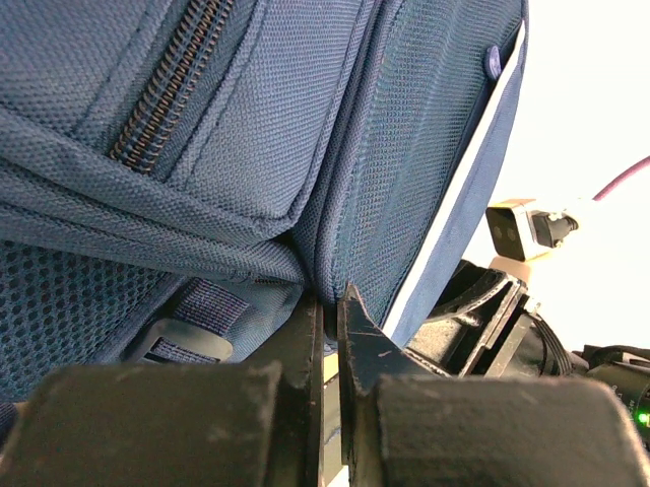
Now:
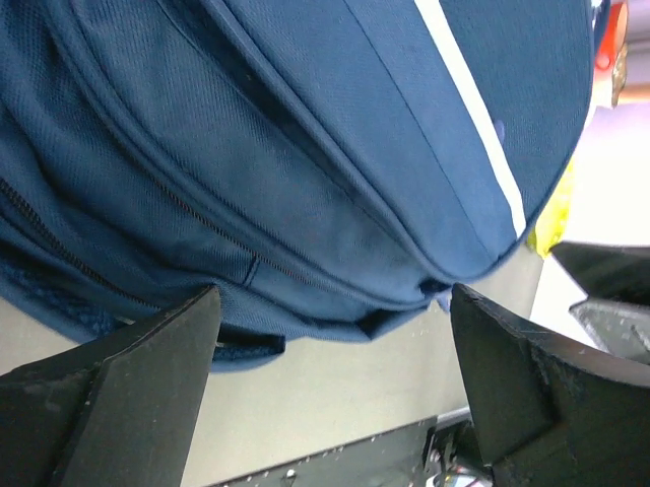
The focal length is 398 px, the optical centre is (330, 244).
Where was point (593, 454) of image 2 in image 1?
on the gripper
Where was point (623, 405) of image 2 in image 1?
on the gripper
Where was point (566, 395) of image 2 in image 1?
on the gripper
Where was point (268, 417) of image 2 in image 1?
hidden
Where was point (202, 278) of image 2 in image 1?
moved
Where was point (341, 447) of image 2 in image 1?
hidden
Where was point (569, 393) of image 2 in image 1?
on the gripper
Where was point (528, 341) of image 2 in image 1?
on the gripper
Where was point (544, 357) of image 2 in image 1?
on the gripper
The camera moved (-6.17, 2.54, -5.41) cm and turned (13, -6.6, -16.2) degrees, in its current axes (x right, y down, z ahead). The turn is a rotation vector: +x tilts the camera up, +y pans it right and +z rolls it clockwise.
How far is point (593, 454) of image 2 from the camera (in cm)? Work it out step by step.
Same point in image 1: it moves with the camera, so can't triangulate
Depth ≈ 6.5 cm
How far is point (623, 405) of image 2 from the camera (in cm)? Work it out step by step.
Same point in image 1: it moves with the camera, so can't triangulate
Depth ≈ 5.8 cm
